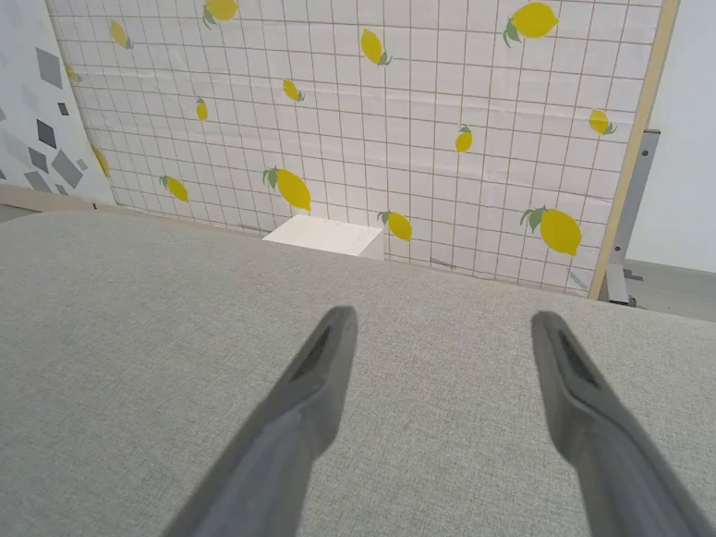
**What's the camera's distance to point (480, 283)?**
Around 426 mm.

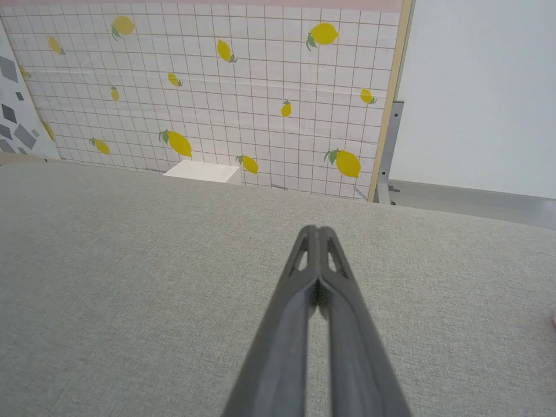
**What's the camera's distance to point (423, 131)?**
Around 927 mm.

